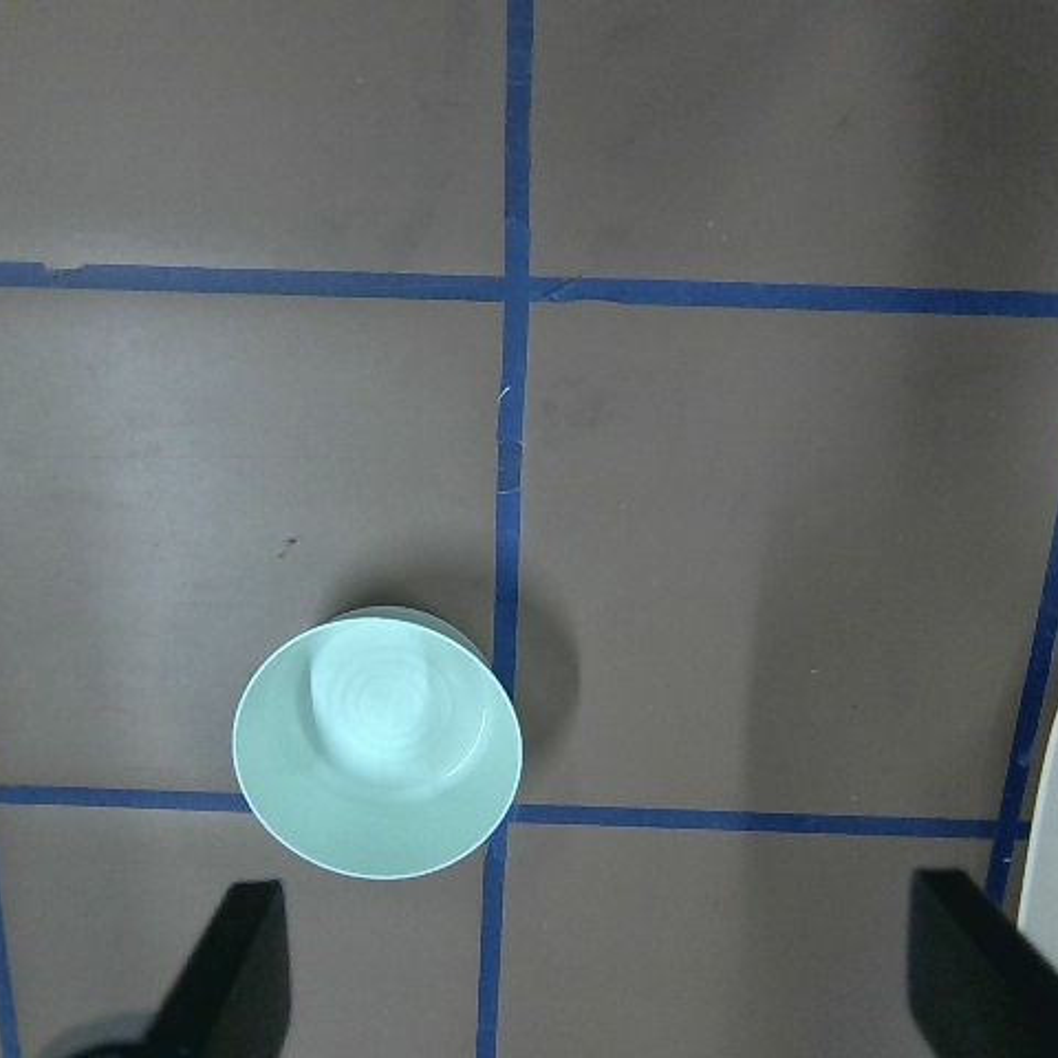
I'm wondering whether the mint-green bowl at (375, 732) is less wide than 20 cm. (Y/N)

Y

